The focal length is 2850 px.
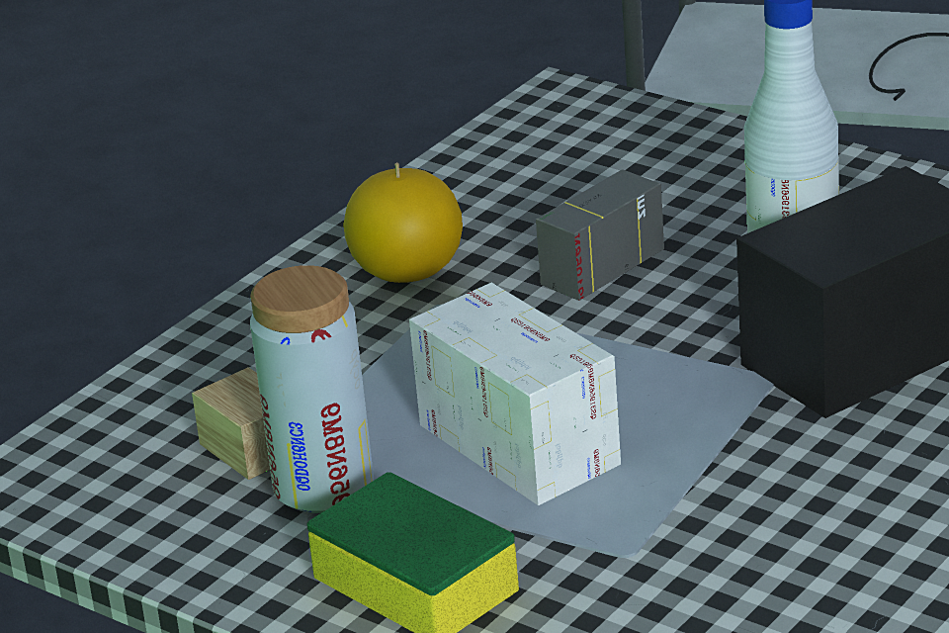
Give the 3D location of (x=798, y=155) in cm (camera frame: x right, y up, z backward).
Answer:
(20.5, 10.2, -181.0)

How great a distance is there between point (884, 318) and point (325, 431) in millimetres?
360

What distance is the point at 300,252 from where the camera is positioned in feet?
6.637

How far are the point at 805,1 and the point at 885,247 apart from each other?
16.1 centimetres

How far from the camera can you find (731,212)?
2.025m

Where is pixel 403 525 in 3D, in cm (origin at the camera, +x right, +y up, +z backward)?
(-4.1, -12.1, -165.3)

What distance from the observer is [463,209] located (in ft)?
6.756

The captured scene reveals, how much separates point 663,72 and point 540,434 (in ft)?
5.565

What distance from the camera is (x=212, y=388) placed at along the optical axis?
5.894ft

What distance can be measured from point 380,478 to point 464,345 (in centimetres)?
10.2

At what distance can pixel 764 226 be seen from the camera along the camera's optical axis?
1.845 metres

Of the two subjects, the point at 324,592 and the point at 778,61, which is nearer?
the point at 324,592

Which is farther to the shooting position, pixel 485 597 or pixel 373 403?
pixel 373 403

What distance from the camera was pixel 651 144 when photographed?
212.2 centimetres

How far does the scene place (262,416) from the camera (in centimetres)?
176.4

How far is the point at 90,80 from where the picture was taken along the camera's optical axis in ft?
13.293

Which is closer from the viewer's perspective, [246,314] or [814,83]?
[814,83]
